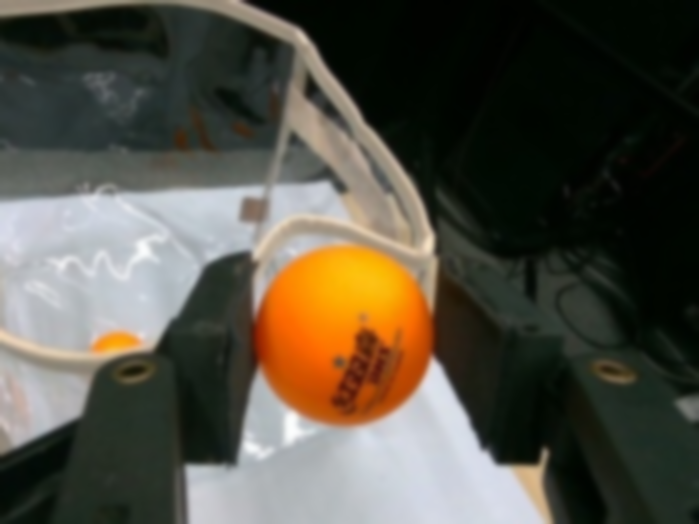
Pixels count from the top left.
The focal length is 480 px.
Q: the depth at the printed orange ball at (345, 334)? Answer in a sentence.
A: I'd say 7.6 cm.
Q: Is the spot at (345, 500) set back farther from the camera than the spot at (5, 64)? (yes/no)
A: yes
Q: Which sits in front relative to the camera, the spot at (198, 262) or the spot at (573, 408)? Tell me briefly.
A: Closer: the spot at (573, 408)
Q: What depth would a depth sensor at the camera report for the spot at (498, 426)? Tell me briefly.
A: Estimated at 7.6 cm.
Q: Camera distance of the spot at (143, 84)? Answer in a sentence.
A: Its depth is about 33.4 cm.
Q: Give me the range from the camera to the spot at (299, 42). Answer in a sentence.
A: I'd say 30.1 cm.
